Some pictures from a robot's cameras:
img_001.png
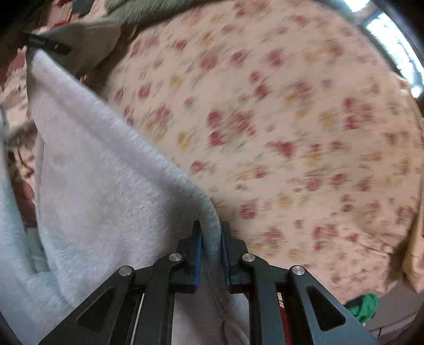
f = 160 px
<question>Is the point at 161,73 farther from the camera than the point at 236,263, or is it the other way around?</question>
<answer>The point at 161,73, I'd say.</answer>
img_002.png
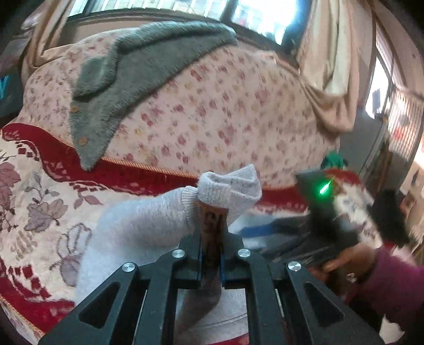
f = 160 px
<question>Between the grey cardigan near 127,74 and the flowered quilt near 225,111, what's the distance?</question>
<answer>Looks like 0.353 m.</answer>
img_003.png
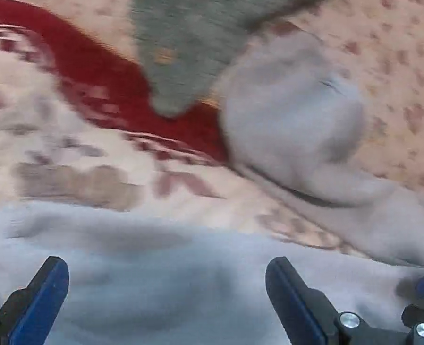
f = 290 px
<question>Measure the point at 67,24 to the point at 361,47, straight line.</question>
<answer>Somewhere around 0.498 m.</answer>
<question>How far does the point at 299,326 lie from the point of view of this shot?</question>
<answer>That's 0.083 m.</answer>
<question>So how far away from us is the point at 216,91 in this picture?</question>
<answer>It's 0.431 m away.</answer>
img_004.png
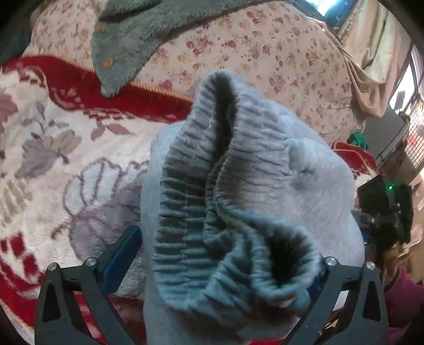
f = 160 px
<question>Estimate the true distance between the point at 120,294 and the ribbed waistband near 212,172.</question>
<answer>The distance is about 0.129 m.</answer>
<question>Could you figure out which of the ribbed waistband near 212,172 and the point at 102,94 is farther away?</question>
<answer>My answer is the point at 102,94.</answer>
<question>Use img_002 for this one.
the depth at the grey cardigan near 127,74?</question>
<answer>Close to 0.381 m.</answer>
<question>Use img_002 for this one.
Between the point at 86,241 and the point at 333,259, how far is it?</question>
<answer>About 0.366 m.</answer>
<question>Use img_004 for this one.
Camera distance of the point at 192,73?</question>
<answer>Looks like 0.343 m.</answer>
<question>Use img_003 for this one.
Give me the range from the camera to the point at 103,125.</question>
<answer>Close to 0.372 m.</answer>
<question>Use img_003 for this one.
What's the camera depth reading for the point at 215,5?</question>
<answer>0.381 m.</answer>
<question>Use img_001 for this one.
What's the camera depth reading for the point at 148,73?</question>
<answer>0.236 m from the camera.</answer>
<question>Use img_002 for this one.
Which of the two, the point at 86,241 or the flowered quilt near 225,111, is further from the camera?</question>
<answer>I'd go with the flowered quilt near 225,111.</answer>
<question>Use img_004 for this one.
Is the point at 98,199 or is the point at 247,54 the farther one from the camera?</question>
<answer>The point at 247,54 sits farther back.</answer>
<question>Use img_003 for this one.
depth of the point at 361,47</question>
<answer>The point at 361,47 sits about 0.436 m away.</answer>
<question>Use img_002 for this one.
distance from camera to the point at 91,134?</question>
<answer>About 0.379 m from the camera.</answer>
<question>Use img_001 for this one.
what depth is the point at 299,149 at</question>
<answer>I'd estimate 0.219 m.</answer>
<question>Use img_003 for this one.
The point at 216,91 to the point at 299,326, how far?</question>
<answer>That's roughly 0.388 m.</answer>
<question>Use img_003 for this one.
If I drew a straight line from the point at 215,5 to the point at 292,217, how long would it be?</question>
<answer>Around 0.314 m, point to point.</answer>
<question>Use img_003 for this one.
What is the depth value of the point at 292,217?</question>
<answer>It's about 0.340 m away.</answer>
